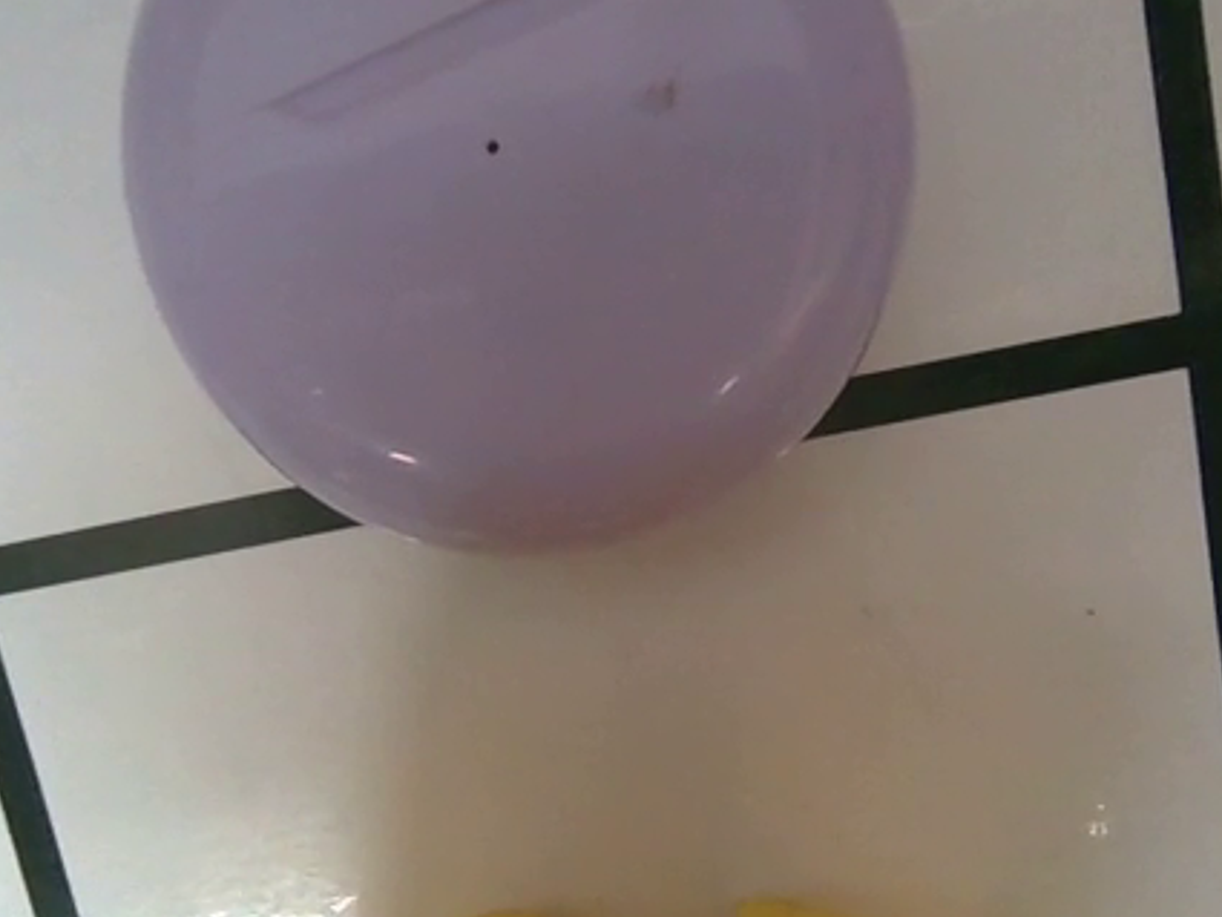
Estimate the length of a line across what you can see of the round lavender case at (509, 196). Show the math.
Actual span ≈ 4.8 cm
Endpoints: (127, 196), (910, 196)
Span in pixels = 910 − 127 = 783 px
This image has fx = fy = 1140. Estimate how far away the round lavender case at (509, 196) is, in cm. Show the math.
Distance = focal length × actual span ÷ span in pixels = 1140 × 4.8 ÷ 783 = 7.0 cm
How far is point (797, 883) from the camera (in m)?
0.09
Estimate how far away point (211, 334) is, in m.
0.07
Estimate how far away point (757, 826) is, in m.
0.09
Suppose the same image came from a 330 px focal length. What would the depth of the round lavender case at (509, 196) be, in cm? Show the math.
Distance = focal length × actual span ÷ span in pixels = 330 × 4.8 ÷ 783 = 2.0 cm
